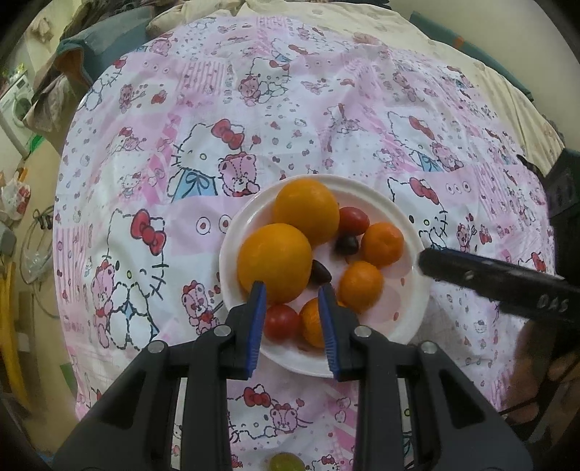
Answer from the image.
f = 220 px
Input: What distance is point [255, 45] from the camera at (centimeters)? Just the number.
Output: 33.9
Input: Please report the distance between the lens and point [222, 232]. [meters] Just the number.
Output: 0.204
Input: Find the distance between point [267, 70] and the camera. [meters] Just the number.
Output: 0.320
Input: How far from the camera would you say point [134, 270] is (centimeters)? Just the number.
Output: 16.6
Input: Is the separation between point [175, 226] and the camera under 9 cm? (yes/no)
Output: no
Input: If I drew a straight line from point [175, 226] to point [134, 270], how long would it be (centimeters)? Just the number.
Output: 5.9
